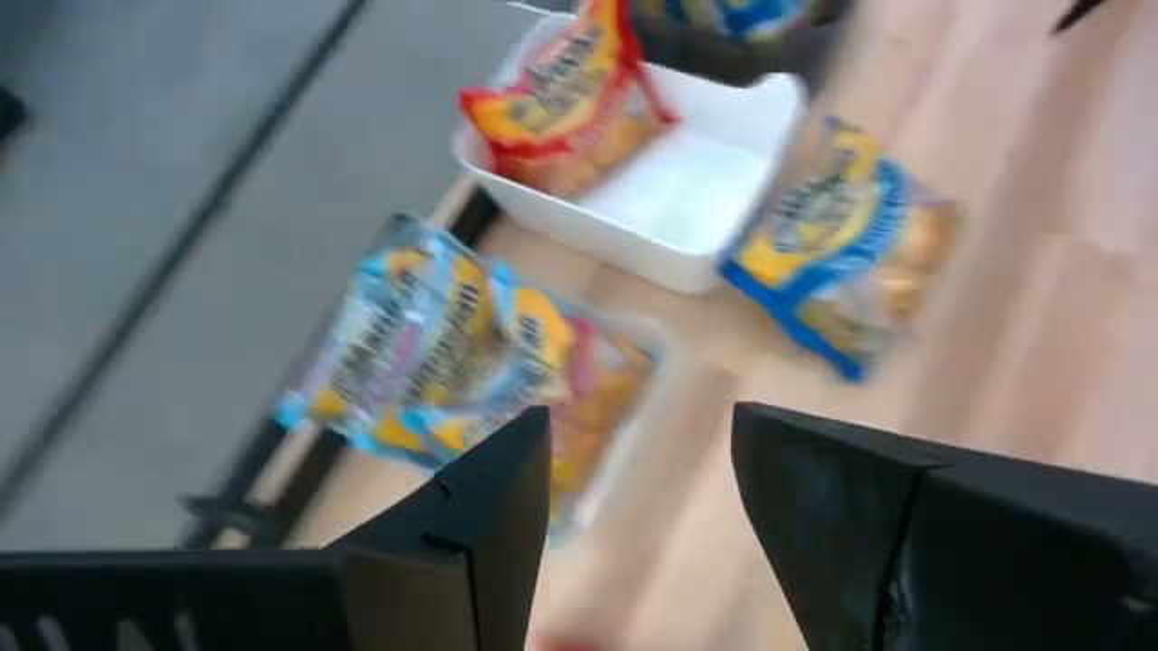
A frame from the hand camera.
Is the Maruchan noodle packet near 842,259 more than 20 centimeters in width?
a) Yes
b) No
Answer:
b)
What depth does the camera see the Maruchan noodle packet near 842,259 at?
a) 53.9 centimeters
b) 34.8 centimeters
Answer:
b)
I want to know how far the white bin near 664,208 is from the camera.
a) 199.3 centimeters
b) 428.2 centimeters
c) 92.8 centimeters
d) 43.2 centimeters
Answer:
d)
